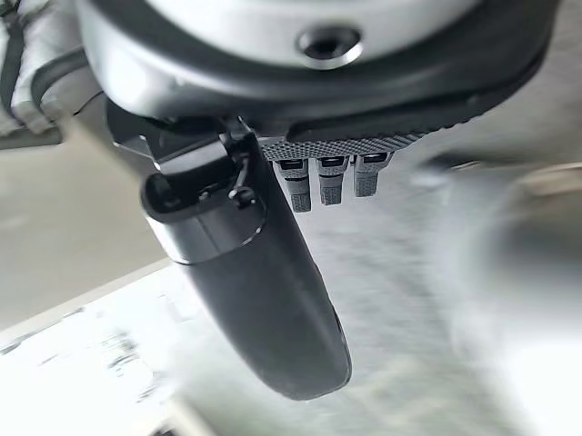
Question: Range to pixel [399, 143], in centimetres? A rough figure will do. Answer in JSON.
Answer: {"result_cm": 9}

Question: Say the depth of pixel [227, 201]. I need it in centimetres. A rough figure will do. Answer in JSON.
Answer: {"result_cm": 7}

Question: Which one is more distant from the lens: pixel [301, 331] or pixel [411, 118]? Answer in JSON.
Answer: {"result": "pixel [301, 331]"}

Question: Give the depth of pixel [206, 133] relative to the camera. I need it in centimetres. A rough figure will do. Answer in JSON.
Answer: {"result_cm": 7}

